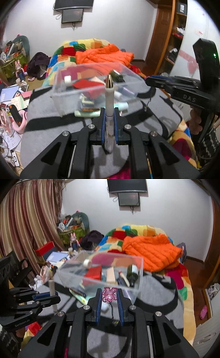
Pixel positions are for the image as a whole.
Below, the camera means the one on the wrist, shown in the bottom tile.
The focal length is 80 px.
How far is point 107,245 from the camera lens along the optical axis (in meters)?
0.771

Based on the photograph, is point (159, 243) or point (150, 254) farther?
point (159, 243)

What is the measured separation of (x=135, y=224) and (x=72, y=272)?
1659 mm

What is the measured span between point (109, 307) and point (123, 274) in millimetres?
151

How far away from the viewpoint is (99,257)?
0.349 m

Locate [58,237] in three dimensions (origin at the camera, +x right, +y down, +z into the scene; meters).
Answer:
(-1.160, -0.766, 1.646)

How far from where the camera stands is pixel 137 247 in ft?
1.889

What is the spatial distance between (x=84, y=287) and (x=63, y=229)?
6.557 feet

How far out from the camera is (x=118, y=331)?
15.8 centimetres

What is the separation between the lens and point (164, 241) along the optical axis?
22.02 inches

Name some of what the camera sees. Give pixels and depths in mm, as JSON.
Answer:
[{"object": "pink translucent charm", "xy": [109, 294], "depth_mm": 121}, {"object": "orange jacket", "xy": [149, 252], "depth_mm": 507}]

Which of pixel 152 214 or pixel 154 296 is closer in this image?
pixel 154 296

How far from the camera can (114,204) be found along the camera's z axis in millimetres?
1340

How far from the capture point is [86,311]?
0.070 meters

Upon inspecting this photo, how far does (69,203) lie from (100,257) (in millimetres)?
2265

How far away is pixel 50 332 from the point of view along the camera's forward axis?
1.77 inches

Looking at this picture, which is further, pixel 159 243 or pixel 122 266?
pixel 159 243

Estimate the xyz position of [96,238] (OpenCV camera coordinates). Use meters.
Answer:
(-0.144, -0.413, 1.030)
